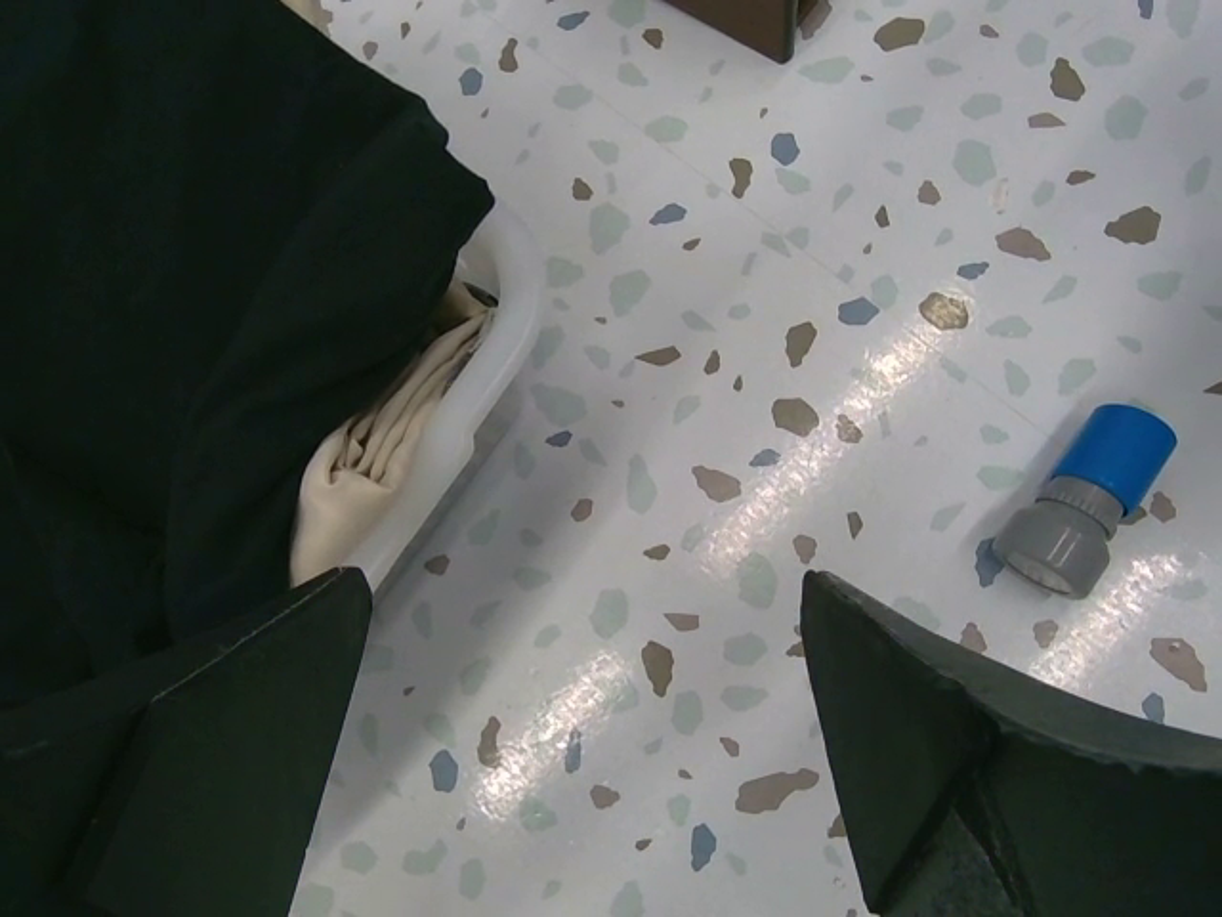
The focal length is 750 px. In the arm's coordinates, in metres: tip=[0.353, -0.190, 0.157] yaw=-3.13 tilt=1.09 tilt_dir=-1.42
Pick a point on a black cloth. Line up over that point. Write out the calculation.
Black cloth: at (172, 287)
Going straight down, the gripper lands at: (688, 615)
Error right in the image ≈ -0.124 m
Error up in the image ≈ 0.085 m
Image right, in the arm's axes = (cos(yaw), sin(yaw)) = (cos(-3.13), sin(-3.13)) = (-1.000, -0.012)
Image up, in the arm's axes = (-sin(yaw), cos(yaw)) = (0.012, -1.000)
Move = error right * image right + error up * image up = -0.124 * (-1.000, -0.012) + 0.085 * (0.012, -1.000) = (0.125, -0.084) m
New position = tip + move = (0.353, -0.190) + (0.125, -0.084) = (0.478, -0.274) m
Length of the move = sqrt(0.125^2 + (-0.084)^2) = 0.151 m
Lined up to begin with (within 0.02 m)? 0.151 >= 0.02, so no
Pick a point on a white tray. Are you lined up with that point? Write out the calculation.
White tray: at (501, 325)
Going straight down, the gripper lands at: (688, 615)
Error right in the image ≈ -0.036 m
Error up in the image ≈ 0.077 m
Image right, in the arm's axes = (cos(yaw), sin(yaw)) = (cos(-3.13), sin(-3.13)) = (-1.000, -0.012)
Image up, in the arm's axes = (-sin(yaw), cos(yaw)) = (0.012, -1.000)
Move = error right * image right + error up * image up = -0.036 * (-1.000, -0.012) + 0.077 * (0.012, -1.000) = (0.037, -0.077) m
New position = tip + move = (0.353, -0.190) + (0.037, -0.077) = (0.390, -0.267) m
Length of the move = sqrt(0.037^2 + (-0.077)^2) = 0.085 m
Lined up (within 0.02 m)? 0.085 >= 0.02, so no
